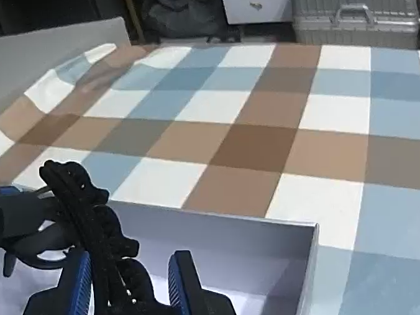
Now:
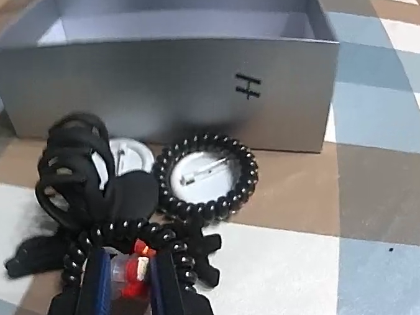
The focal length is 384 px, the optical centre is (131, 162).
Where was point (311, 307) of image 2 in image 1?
out of view
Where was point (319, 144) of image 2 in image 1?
out of view
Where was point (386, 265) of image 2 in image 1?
out of view
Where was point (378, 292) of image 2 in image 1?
out of view
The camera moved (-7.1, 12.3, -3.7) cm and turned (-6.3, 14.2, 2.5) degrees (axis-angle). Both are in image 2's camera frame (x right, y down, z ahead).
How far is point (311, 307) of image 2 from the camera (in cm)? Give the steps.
In image 1: out of view, so can't triangulate
Depth by eye ~ 12.9 cm
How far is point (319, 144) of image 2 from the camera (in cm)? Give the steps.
In image 1: out of view, so can't triangulate
Depth by eye ~ 18.0 cm
